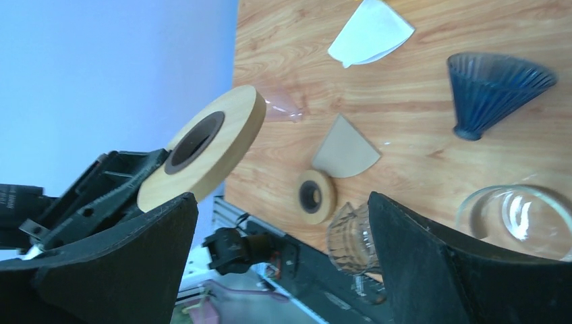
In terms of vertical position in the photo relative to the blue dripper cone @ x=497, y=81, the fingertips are further down.
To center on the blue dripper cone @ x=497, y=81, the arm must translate right.
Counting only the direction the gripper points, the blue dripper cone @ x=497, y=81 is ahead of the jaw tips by 0.16 m.
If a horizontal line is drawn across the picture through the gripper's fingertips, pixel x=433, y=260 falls below it.
